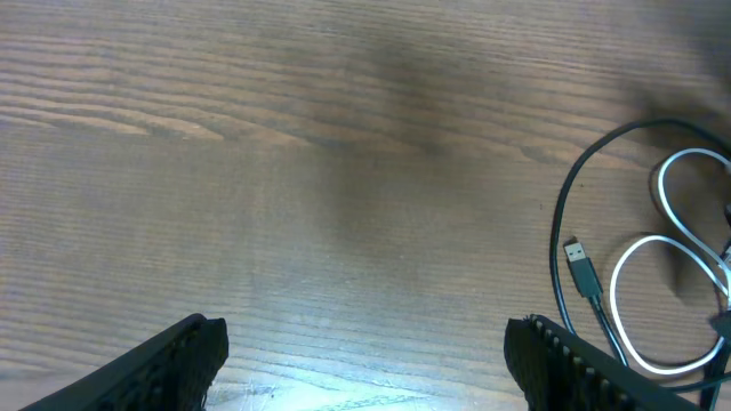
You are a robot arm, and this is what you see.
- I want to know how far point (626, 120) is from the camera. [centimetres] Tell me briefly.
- 31.0 cm or so.
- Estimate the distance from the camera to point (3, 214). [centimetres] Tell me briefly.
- Maybe 28.4 cm.
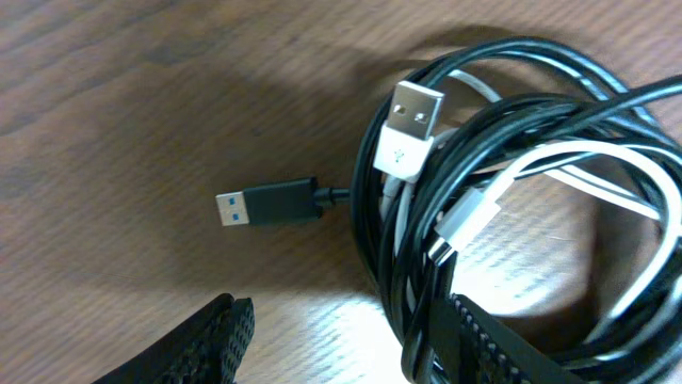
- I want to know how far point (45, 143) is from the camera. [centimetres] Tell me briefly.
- 13.5 cm or so.
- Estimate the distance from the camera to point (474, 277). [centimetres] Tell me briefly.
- Maybe 14.0 cm.
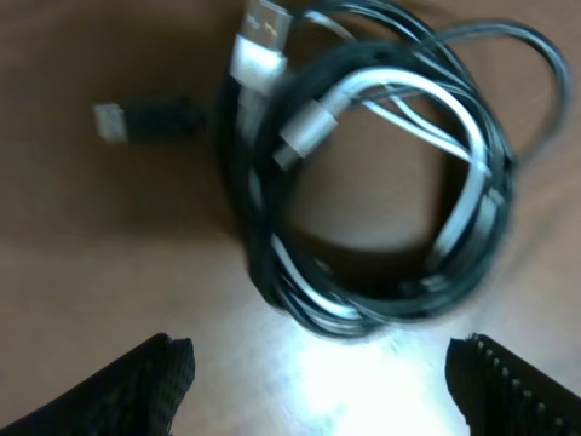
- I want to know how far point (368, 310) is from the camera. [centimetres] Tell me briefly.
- 15.9 cm or so.
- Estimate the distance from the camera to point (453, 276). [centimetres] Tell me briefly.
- Maybe 16.6 cm.
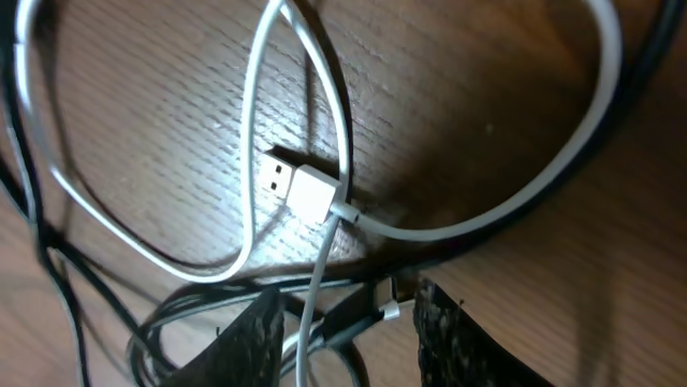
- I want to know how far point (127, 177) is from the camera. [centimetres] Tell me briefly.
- 13.0 cm or so.
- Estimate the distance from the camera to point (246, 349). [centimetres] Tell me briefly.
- Maybe 6.2 cm.
